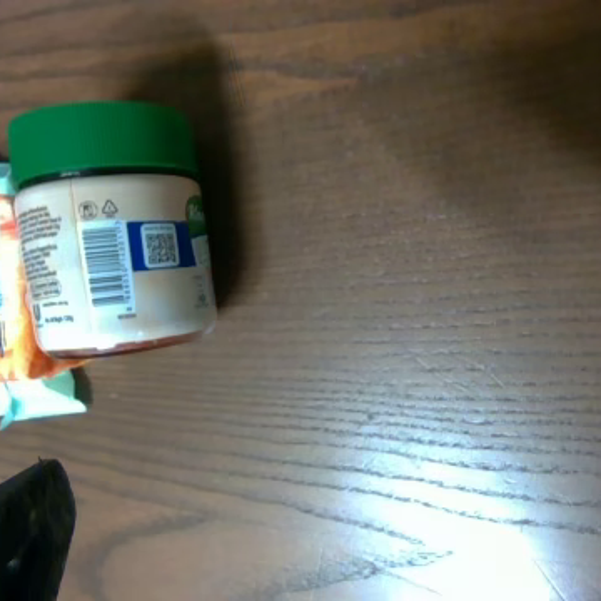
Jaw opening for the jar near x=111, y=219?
2.4 in
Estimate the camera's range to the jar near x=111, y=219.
7.1 in or so.
